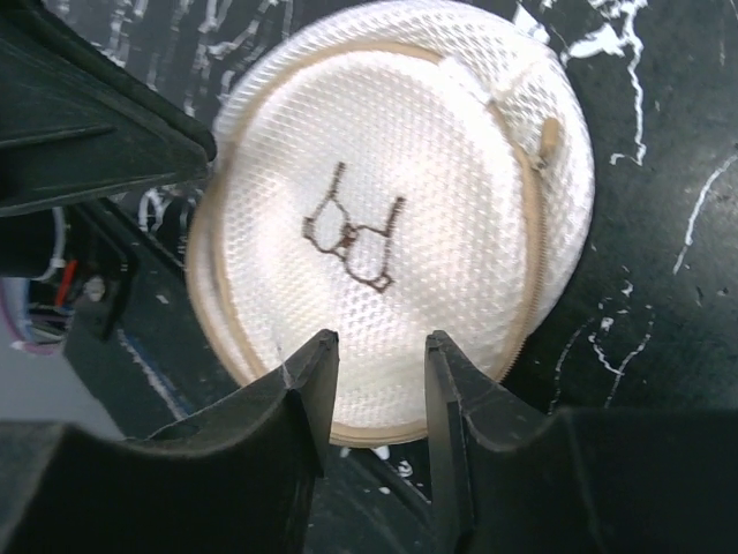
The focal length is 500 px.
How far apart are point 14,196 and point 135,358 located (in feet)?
0.59

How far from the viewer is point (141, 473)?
0.151 feet

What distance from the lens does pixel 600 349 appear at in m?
0.17

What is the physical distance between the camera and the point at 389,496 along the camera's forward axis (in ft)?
0.73

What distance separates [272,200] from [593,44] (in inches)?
5.83

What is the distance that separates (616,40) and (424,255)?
0.335 ft

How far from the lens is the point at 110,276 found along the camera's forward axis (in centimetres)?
36.3

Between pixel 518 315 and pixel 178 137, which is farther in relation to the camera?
pixel 178 137

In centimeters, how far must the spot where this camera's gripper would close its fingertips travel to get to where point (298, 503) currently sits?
5.7

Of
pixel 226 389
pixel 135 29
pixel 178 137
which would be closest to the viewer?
pixel 178 137

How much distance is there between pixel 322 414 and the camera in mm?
132

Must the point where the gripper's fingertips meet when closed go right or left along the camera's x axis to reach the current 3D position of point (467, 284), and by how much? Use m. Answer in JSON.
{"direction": "right", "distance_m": 0.032}

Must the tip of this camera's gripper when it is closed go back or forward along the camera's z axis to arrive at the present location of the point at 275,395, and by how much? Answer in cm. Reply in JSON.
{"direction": "back", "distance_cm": 5.6}

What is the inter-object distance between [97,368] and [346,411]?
0.26m

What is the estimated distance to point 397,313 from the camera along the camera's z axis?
0.19 m

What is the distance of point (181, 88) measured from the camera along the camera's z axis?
1.083 ft

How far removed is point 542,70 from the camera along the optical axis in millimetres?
175

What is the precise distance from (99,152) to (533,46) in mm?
164

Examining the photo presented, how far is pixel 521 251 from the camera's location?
161mm

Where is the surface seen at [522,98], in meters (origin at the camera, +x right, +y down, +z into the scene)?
(0.056, -0.065, 0.178)

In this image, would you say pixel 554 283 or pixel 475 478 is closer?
pixel 475 478

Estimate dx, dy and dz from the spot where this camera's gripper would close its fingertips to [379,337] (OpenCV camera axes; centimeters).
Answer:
(0.2, 0.5, 4.9)

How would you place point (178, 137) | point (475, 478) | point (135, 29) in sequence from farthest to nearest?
point (135, 29) > point (178, 137) > point (475, 478)

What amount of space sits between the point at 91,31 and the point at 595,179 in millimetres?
411

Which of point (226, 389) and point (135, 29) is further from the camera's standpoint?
point (135, 29)

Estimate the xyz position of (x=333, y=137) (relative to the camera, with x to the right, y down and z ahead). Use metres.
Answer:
(-0.014, -0.058, 0.213)

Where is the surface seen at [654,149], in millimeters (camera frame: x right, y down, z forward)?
(97, -43, 162)
